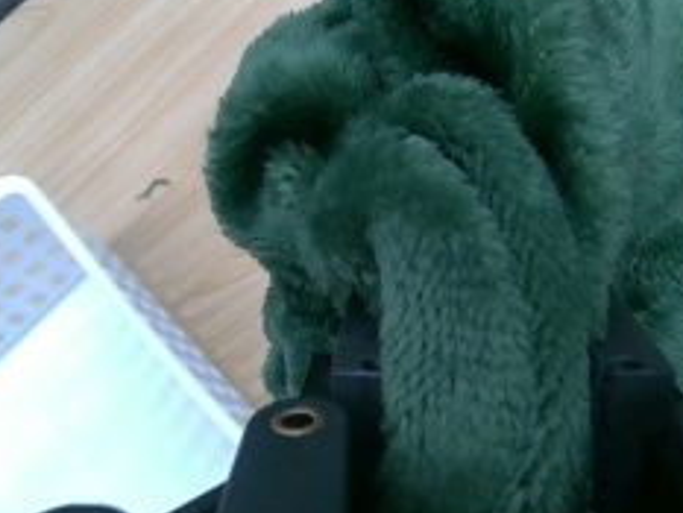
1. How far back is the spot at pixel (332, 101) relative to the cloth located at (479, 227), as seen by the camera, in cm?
2.2
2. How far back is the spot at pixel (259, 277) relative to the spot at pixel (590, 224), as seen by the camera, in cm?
25.6
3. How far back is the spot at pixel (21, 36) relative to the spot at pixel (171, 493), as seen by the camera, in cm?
12.0
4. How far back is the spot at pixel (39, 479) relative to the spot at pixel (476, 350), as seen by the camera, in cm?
25.7
